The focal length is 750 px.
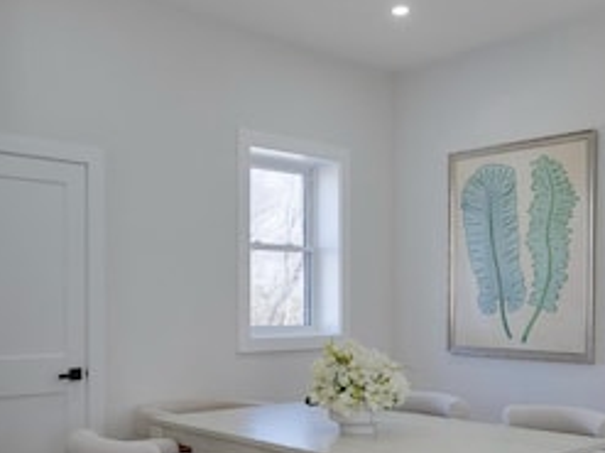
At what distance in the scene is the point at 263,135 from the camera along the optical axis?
4692mm

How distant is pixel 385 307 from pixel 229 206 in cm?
154

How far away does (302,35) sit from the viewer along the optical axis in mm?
4787

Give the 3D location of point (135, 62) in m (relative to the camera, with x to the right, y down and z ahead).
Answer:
(-0.90, -0.87, 4.17)

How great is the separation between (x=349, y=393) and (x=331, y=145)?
2.52 meters

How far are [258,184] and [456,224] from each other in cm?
135

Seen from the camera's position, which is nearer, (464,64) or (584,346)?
(584,346)

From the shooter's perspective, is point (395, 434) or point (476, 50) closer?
point (395, 434)

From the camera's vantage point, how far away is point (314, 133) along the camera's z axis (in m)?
5.01

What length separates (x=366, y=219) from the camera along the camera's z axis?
5.30m

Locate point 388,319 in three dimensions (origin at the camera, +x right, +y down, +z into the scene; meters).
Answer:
(0.63, 0.69, 5.37)

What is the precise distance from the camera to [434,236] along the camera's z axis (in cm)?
517

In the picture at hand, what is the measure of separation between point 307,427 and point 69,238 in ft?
5.26

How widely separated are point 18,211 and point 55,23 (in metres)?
0.98

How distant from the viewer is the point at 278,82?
4833 millimetres

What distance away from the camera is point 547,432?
302cm

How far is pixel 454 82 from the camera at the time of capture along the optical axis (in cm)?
515

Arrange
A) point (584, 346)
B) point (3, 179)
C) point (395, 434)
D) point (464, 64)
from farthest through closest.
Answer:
point (464, 64)
point (584, 346)
point (3, 179)
point (395, 434)

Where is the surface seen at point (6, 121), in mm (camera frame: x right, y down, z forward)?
(-1408, -488, 3638)

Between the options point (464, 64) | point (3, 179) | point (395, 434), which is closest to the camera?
point (395, 434)

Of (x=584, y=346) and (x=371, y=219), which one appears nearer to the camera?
(x=584, y=346)

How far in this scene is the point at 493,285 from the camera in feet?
15.6

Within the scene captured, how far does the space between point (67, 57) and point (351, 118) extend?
204cm
